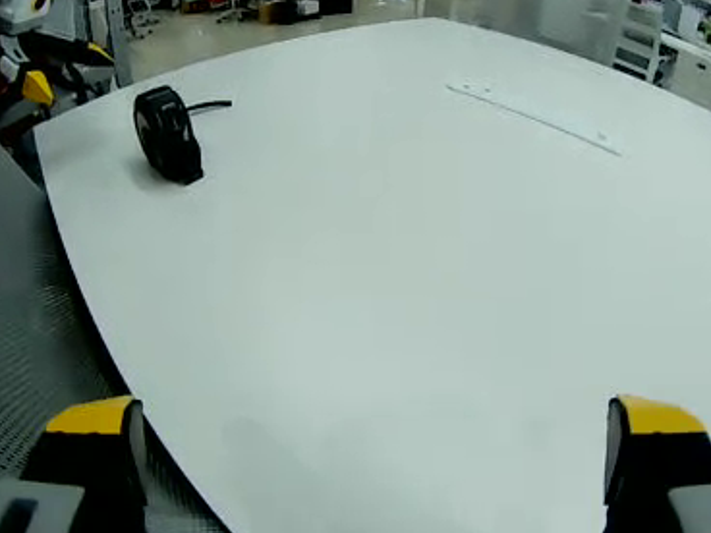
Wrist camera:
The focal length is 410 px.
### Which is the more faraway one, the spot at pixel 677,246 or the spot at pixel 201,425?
spot at pixel 677,246

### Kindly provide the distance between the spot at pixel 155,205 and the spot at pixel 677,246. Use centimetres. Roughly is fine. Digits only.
52

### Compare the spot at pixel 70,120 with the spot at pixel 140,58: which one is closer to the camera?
spot at pixel 70,120

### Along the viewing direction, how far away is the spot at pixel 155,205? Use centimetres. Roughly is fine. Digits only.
36

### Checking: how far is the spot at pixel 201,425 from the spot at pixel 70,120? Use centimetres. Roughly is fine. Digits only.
59

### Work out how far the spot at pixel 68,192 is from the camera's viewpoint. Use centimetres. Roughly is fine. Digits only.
37

